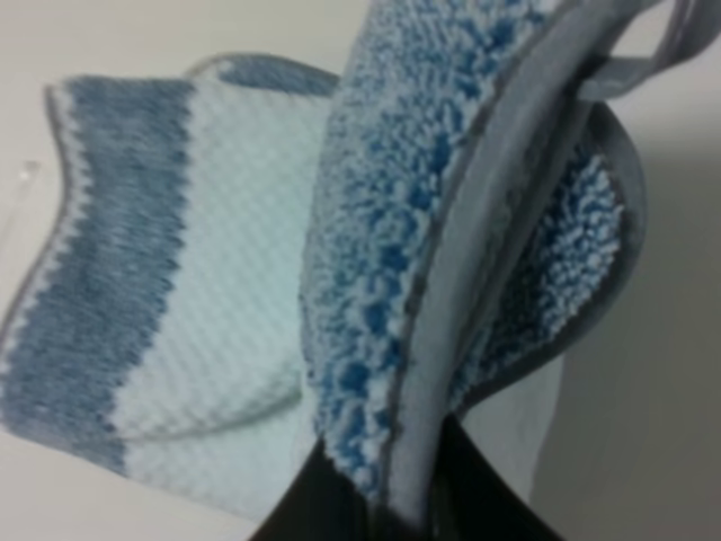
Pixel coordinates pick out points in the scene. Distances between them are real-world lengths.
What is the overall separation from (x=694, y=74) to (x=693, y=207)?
50 mm

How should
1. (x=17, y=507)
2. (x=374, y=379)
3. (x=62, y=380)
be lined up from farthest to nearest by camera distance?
1. (x=17, y=507)
2. (x=62, y=380)
3. (x=374, y=379)

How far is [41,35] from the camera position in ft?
1.024

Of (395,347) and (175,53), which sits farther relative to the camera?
(175,53)

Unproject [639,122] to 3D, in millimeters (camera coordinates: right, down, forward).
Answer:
(105, -56, 263)

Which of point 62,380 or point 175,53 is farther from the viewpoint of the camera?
point 175,53

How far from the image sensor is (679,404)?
25.6 cm

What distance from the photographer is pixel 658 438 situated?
99 millimetres

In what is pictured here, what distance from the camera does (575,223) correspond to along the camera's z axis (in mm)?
123

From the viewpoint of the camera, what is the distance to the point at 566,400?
0.870ft

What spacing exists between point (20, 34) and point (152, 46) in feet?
0.215

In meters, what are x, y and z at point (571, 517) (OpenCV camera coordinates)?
(0.079, 0.094, 0.262)

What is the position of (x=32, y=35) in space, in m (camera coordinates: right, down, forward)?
(-0.150, -0.106, 0.313)

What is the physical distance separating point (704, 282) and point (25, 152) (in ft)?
0.950

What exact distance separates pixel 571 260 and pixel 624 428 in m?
0.032

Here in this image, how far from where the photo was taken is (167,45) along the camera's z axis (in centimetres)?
30.2

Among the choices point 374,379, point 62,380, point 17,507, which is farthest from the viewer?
point 17,507

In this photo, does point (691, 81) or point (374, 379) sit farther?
point (691, 81)

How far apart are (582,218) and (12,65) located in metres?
0.289

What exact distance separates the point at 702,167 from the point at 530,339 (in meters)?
0.170

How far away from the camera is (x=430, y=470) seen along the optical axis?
90mm

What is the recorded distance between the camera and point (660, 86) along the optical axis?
10.36 inches

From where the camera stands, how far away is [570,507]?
0.262 meters
